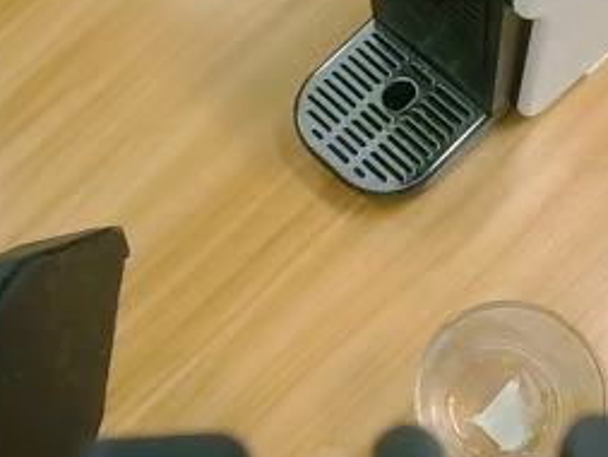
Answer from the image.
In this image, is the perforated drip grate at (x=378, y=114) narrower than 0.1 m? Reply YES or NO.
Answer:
YES
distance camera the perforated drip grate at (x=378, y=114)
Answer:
roughly 36.1 cm
